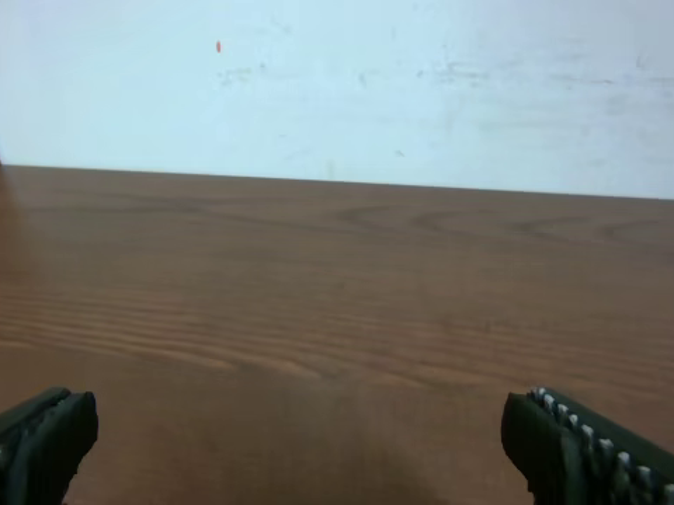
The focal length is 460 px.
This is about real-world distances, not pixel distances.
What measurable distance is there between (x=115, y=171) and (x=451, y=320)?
0.51 m

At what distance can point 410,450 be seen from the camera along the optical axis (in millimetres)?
277

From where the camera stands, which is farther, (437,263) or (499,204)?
(499,204)

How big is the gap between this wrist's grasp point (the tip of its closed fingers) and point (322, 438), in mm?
202

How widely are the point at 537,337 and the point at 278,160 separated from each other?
1.286ft

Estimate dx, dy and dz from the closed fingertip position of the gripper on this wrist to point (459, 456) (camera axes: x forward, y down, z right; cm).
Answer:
(18.1, 8.8, 8.1)

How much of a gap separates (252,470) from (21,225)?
16.47 inches

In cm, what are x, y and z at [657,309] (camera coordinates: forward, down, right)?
(41.1, 4.9, 27.5)

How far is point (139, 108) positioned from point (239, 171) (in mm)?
155

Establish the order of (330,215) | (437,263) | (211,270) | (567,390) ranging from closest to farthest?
(567,390), (211,270), (437,263), (330,215)

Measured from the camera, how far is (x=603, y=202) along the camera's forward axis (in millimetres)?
596

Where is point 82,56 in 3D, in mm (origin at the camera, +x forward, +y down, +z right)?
(559, -252, -328)

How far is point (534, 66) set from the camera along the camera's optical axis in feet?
1.78

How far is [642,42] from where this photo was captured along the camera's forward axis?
0.53 meters

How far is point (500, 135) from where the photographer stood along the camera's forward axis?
0.58 m

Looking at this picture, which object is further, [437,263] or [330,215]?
[330,215]

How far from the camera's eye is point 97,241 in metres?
0.47

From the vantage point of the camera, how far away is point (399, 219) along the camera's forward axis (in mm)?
534

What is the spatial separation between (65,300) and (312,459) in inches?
10.32

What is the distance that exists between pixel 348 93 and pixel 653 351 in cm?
40.9

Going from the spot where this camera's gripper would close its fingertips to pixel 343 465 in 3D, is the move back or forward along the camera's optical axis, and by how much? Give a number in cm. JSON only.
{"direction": "forward", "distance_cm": 17.1}

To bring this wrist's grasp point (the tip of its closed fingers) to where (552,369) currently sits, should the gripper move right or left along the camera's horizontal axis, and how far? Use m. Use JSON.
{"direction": "right", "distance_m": 0.164}

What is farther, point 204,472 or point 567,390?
point 567,390

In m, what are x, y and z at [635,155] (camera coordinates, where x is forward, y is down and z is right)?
(0.589, -0.121, 0.367)

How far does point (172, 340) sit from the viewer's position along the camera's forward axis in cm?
34.6

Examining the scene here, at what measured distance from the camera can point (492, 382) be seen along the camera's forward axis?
1.077 ft

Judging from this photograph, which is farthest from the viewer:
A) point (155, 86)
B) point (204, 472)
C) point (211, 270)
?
point (155, 86)
